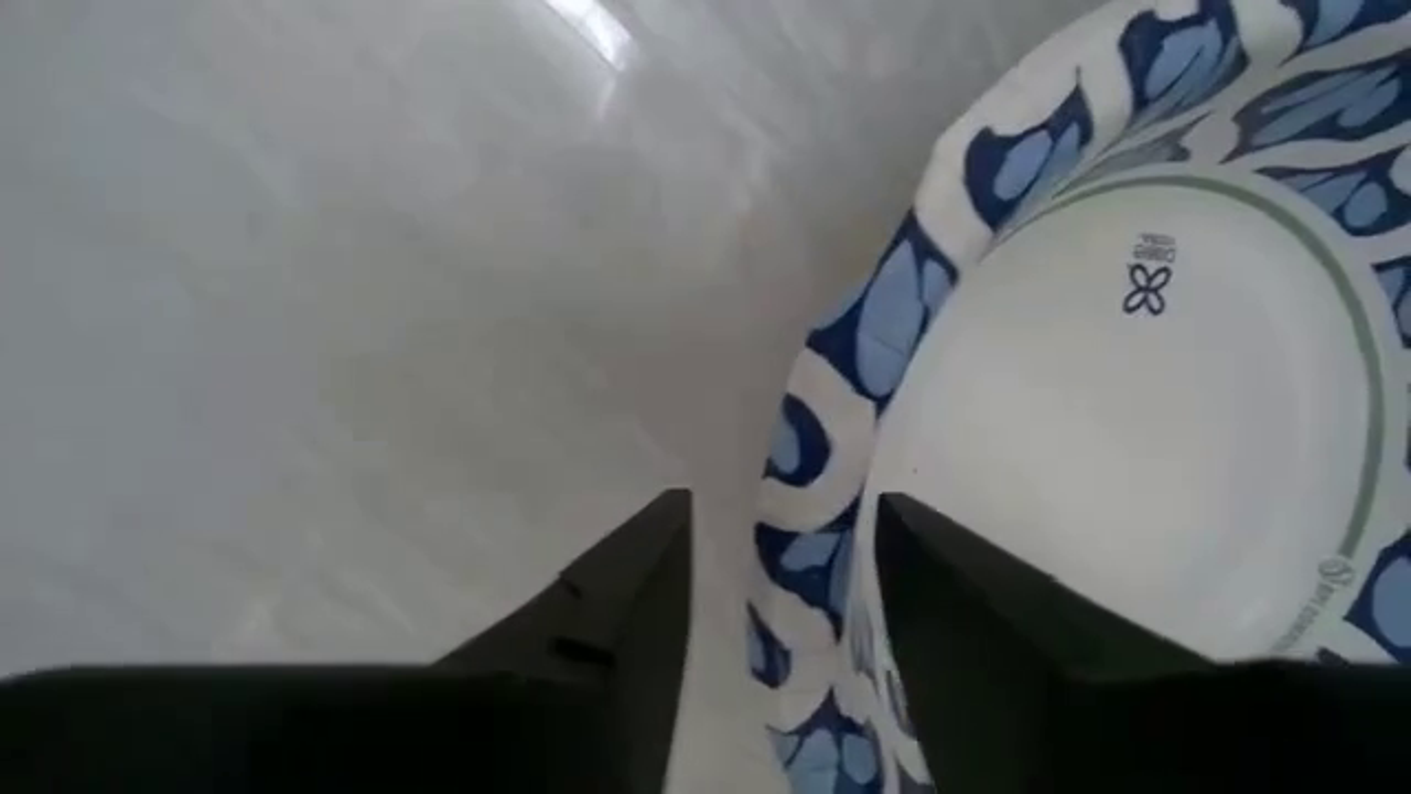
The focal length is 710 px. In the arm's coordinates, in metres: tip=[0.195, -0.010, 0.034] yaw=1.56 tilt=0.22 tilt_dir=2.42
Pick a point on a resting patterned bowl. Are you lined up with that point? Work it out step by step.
Resting patterned bowl: at (1286, 142)
Going straight down, the gripper lands at: (783, 523)
Gap right in the picture ≈ 0.097 m
Gap up in the picture ≈ 0.062 m
Picture right, in the arm's axes = (cos(yaw), sin(yaw)) = (cos(1.56), sin(1.56)) = (0.011, 1.000)
Picture up, in the arm's axes = (-sin(yaw), cos(yaw)) = (-1.000, 0.011)
Move = gap right × picture right + gap up × picture up = 0.097 × (0.011, 1.000) + 0.062 × (-1.000, 0.011) = (-0.061, 0.098) m
Target = tip + move = (0.195, -0.010) + (-0.061, 0.098) = (0.134, 0.088) m
Distance to move = √((-0.061)² + 0.098²) = 0.115 m
Lined up (within 0.02 m)? 0.115 ≥ 0.02, so no
